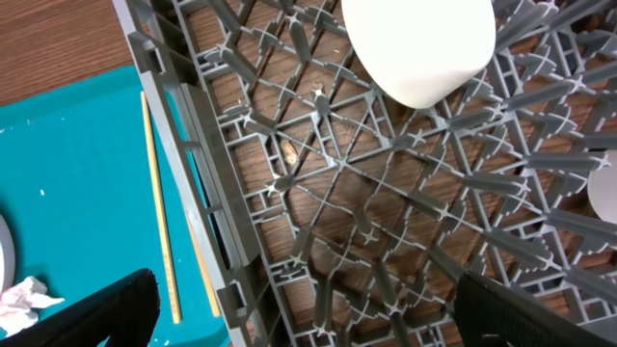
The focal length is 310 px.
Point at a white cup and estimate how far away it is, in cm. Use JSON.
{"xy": [419, 42], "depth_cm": 18.0}
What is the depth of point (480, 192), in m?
0.28
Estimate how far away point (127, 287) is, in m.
0.08
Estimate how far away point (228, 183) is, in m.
0.27
